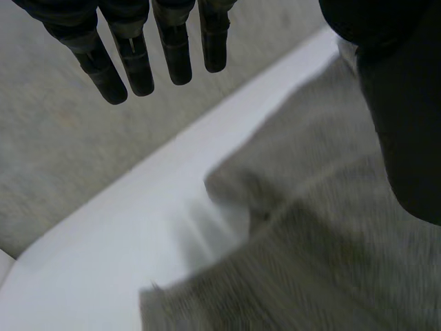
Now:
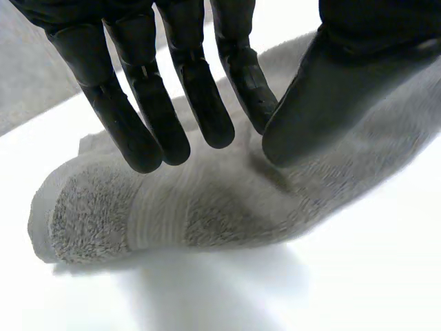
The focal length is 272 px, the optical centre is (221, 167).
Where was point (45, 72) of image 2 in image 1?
[200, 81]
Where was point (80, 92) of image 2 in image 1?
[229, 98]
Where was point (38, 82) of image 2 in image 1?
[194, 92]
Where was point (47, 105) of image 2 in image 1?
[201, 113]
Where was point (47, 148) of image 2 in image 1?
[209, 151]
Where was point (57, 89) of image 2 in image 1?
[209, 96]
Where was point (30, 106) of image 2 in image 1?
[188, 114]
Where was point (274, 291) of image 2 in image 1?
out of view
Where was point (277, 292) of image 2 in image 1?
out of view
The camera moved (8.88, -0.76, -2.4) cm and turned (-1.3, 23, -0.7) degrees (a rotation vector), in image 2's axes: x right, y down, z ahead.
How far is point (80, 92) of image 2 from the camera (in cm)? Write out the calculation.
In image 1: (229, 98)
Lens distortion: small
With the camera's turn undone = (229, 98) rotated by (1.3, -23, 0.7) degrees = (116, 85)
Shift in x = 116 - 80 = 36 px
Pixels from centre = 116 - 221 = -105 px
Depth = (focal length * move right - pixels from centre * move ahead) / shift = (272 * 8.88 - (-105) * (-2.4)) / 36 = (2415.36 - 252) / 36 = 2163.36 / 36 = 60.1 cm
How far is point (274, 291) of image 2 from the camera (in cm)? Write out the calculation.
In image 1: out of view, so can't triangulate
Depth ≈ 20.2 cm
